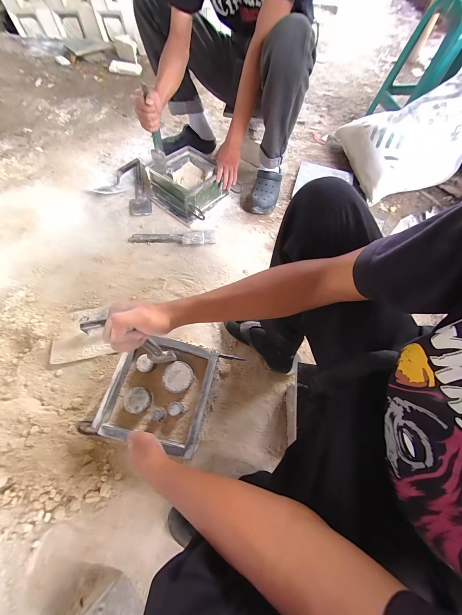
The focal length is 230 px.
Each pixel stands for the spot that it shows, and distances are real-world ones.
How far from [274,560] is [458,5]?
1954mm

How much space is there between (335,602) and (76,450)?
632mm

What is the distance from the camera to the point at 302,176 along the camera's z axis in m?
0.999

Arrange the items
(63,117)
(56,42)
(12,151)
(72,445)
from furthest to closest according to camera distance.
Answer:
1. (56,42)
2. (63,117)
3. (12,151)
4. (72,445)

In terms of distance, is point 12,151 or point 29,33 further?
point 29,33

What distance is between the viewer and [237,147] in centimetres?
74.8

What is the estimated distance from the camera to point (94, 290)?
771 millimetres

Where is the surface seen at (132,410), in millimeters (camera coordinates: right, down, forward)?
(-227, 238, 529)

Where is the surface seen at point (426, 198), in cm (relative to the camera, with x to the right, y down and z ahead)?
(91.4, -50.9, 107.1)

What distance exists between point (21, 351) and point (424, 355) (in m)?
0.934

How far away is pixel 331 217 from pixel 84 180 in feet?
3.424

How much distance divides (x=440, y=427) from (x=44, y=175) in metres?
1.406

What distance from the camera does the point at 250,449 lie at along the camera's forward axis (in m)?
0.615

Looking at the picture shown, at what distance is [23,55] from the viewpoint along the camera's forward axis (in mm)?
1347

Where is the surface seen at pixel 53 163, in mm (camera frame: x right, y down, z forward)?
(-778, -632, 1005)

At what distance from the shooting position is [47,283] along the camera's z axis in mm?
774

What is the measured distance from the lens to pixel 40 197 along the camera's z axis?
2.966 ft

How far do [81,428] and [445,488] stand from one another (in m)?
0.688

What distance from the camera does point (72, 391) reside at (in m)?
0.643

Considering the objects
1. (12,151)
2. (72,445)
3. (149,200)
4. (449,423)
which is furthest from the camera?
(12,151)

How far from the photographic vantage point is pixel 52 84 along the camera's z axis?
1.292 metres

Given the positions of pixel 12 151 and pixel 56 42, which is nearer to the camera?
pixel 12 151

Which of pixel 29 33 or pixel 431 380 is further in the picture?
pixel 29 33
